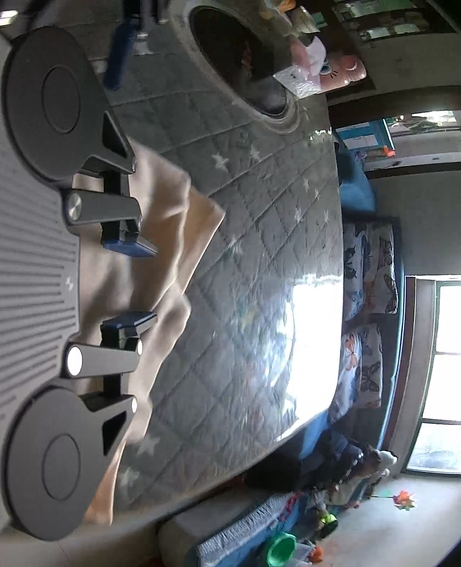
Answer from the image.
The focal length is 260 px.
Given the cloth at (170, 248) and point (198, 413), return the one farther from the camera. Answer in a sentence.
The farther one is point (198, 413).
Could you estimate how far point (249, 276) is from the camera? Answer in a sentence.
Its depth is about 11.2 in.
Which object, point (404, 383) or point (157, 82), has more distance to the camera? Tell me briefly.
Point (404, 383), I'd say.
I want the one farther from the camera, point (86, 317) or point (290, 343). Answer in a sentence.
That would be point (290, 343).
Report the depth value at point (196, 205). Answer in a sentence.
I'd say 8.0 in.
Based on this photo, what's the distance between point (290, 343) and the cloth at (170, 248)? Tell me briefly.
10.1 in or so.
